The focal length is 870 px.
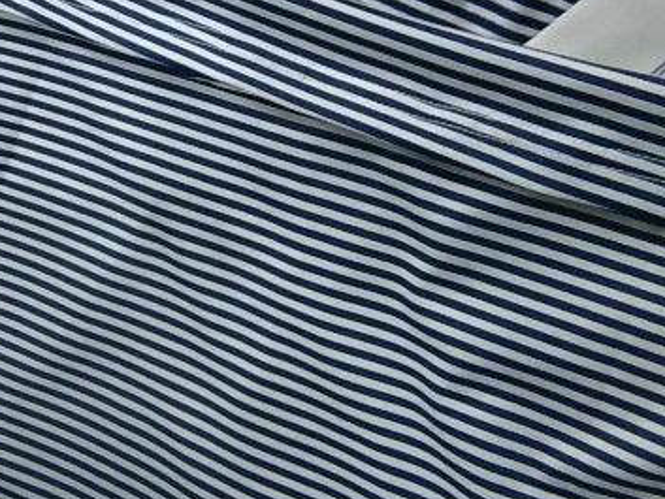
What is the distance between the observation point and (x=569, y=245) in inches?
10.95

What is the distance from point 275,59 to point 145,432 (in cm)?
15.3

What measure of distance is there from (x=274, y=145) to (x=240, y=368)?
8.3cm

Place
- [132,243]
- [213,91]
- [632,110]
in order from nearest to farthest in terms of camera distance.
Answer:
[632,110], [213,91], [132,243]

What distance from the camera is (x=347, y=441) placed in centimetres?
31.1

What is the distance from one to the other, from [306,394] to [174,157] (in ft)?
0.327

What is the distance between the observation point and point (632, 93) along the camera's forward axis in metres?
0.263

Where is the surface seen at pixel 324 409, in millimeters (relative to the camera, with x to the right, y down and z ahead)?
(-3, 56, 312)

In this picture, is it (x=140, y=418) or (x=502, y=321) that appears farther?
(x=140, y=418)

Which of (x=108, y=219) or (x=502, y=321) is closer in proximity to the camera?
(x=502, y=321)

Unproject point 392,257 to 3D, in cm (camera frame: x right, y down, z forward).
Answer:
(2.0, 0.2, 29.6)

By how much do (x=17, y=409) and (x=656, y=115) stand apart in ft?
0.882

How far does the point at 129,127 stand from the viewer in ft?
1.080

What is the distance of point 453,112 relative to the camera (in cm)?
27.6

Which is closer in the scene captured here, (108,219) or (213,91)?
(213,91)

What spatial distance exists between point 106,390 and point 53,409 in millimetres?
27

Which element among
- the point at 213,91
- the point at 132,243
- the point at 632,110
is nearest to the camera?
the point at 632,110

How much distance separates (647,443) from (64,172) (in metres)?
0.232

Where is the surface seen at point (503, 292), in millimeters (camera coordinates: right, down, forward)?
(55, 14, 284)

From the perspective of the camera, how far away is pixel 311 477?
1.038ft

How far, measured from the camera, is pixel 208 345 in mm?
329

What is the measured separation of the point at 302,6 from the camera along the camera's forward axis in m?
0.291

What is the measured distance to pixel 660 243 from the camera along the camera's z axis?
0.887 feet
